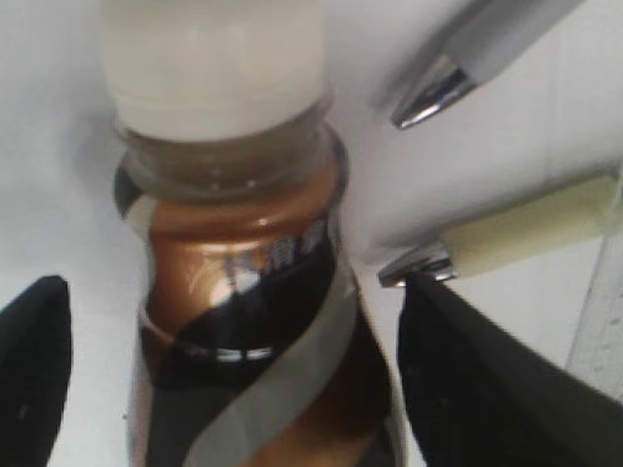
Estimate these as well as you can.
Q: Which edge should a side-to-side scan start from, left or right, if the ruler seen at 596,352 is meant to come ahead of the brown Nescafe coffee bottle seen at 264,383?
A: right
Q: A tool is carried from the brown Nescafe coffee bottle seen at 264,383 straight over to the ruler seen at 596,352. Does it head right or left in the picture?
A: right
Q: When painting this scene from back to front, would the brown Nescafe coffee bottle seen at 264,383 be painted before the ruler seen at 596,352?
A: no
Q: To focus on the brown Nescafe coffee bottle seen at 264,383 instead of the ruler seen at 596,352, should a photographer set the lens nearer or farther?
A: nearer
